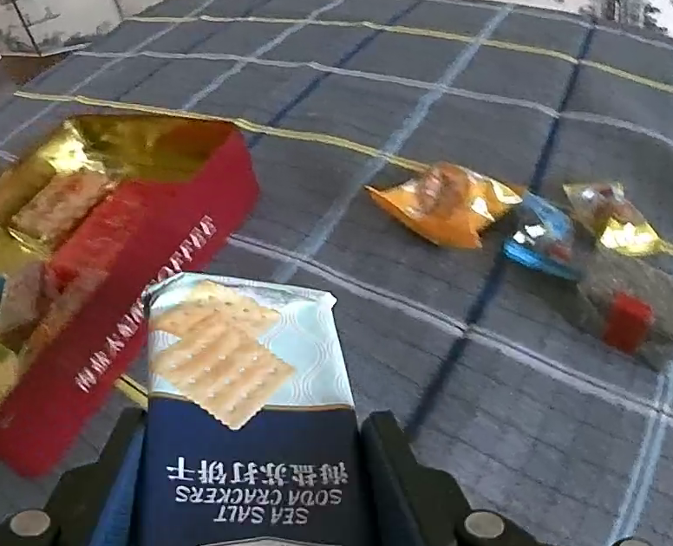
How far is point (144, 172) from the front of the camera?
37.7cm

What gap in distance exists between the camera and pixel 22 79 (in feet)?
6.460

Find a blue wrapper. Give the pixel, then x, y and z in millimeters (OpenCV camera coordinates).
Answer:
(544, 244), at (106, -14, 257)

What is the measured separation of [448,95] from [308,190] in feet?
0.504

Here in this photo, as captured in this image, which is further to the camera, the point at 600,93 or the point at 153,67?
the point at 153,67

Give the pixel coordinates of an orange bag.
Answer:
[444, 201]

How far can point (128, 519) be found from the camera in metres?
0.086

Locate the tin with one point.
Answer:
(136, 340)

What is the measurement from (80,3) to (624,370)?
6.215ft

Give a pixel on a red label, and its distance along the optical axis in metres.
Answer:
[635, 309], 0.210 metres

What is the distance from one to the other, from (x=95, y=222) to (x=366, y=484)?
282 mm

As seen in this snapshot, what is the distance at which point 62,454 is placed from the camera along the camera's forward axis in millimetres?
223

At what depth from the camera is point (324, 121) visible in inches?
15.58

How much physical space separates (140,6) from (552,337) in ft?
5.303

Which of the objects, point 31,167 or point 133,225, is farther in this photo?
point 31,167

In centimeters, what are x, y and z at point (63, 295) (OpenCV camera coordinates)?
(-14.8, 1.2, 26.3)

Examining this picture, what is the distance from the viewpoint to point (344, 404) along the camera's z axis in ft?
0.389

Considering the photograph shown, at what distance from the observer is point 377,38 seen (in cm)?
50.0

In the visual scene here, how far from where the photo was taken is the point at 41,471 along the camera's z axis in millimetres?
213

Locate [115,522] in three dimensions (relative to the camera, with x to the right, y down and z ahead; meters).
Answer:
(-0.037, 0.044, 0.079)

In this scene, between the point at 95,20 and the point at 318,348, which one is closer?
the point at 318,348
